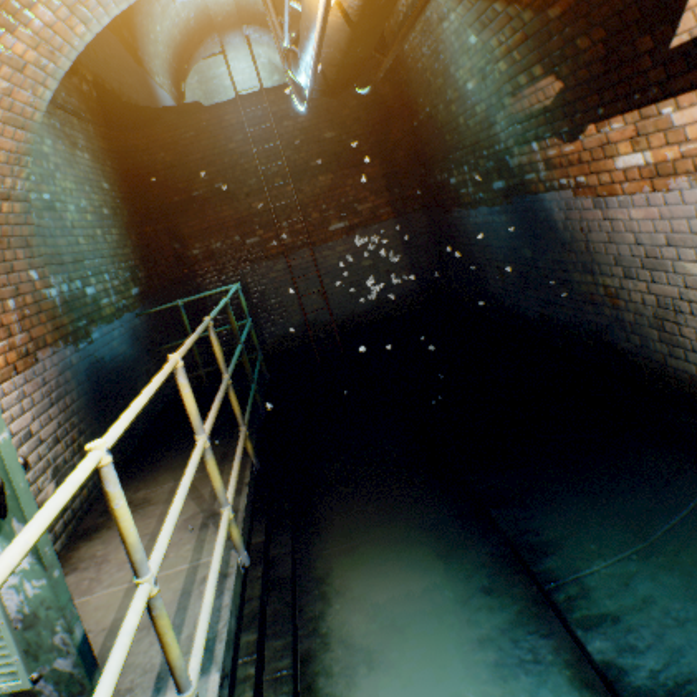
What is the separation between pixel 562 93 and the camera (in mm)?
3817

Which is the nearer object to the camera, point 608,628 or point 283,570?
point 608,628

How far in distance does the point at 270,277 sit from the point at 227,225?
1.13 m

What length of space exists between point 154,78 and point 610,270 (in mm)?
12933

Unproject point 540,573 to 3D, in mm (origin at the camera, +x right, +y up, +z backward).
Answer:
(1236, -1422, -3760)

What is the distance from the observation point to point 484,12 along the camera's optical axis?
3825mm

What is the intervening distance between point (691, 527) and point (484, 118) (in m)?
4.07

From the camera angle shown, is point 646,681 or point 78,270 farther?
point 78,270

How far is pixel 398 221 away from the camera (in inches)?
350

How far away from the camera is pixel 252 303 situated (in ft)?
29.5

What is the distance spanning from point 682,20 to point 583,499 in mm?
3205

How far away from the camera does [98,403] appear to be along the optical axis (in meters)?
5.09

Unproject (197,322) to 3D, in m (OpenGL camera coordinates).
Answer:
(-2.56, 0.50, -8.82)

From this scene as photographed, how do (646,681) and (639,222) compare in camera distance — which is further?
(639,222)

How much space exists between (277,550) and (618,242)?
3.72m

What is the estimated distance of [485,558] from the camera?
13.8ft

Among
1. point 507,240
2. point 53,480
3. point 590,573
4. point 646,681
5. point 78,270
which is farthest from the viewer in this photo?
point 507,240

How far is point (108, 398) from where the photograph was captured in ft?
17.5

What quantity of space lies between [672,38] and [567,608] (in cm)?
327

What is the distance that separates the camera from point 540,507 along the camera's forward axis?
14.3 feet

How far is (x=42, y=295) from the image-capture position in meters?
4.38

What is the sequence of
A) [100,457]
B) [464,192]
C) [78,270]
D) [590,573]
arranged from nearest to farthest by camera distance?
1. [100,457]
2. [590,573]
3. [78,270]
4. [464,192]

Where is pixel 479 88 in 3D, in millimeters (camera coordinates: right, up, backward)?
(1366, 2749, -5316)
